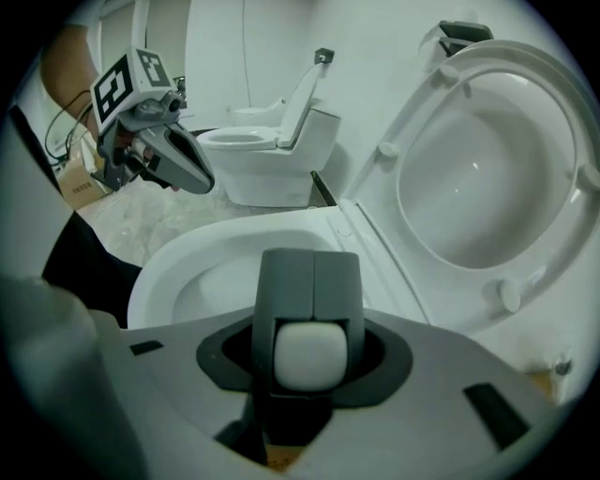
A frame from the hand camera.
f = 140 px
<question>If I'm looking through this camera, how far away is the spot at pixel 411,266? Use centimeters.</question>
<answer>About 22.0cm</answer>
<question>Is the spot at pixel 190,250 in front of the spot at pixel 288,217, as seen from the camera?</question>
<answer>Yep</answer>
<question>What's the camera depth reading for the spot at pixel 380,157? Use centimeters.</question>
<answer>About 25.0cm</answer>
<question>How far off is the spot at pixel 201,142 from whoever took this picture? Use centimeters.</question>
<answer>About 52.7cm</answer>
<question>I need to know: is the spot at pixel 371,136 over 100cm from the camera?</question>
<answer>Nope</answer>
